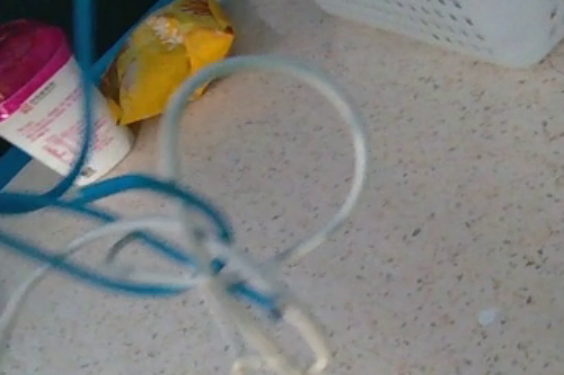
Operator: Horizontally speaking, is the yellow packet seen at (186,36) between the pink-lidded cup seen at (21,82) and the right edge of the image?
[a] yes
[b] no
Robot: [a] yes
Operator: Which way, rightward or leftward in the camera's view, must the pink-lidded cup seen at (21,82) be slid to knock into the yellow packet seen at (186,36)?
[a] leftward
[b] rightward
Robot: [b] rightward
